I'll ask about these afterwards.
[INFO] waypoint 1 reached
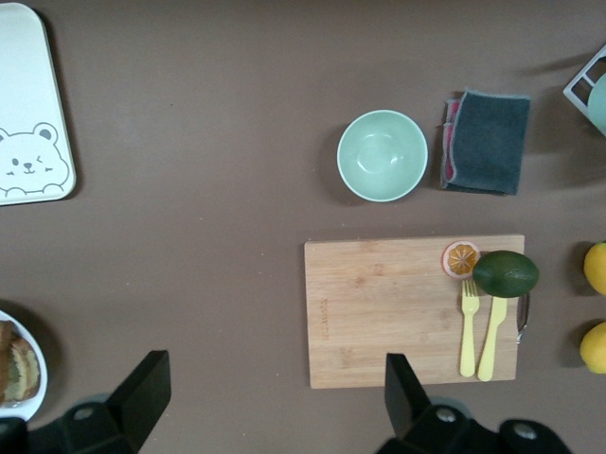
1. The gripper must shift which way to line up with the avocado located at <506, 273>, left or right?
right
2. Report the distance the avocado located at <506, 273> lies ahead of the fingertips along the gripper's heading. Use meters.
0.324 m
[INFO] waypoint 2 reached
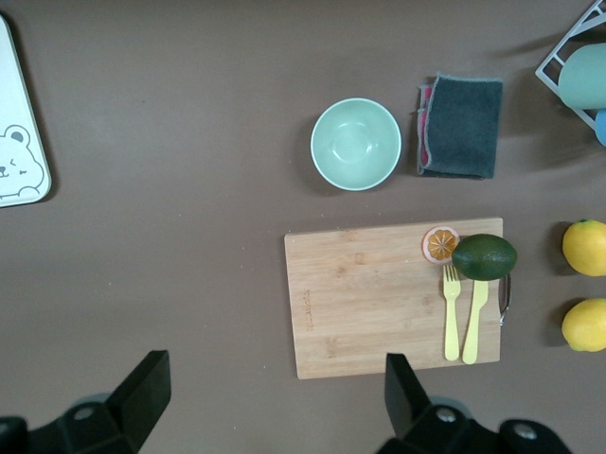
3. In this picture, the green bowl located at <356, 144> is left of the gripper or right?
right
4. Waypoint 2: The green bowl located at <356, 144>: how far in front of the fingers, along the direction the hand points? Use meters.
0.378 m
